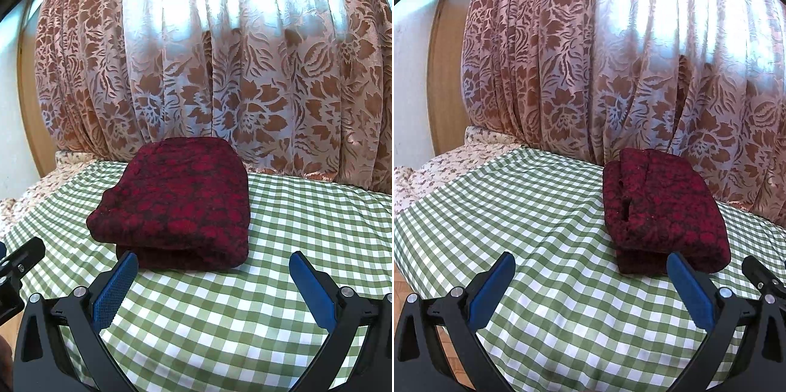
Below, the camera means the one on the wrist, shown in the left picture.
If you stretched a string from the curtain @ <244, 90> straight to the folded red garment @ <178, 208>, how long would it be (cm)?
35.2 cm
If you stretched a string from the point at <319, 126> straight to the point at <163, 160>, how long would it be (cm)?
37.3 cm
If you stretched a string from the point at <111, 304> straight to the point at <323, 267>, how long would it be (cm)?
28.6 cm
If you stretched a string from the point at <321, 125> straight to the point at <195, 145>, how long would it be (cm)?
31.1 cm
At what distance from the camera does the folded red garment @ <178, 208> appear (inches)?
8.6 in
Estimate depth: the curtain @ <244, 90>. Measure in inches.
15.5 in
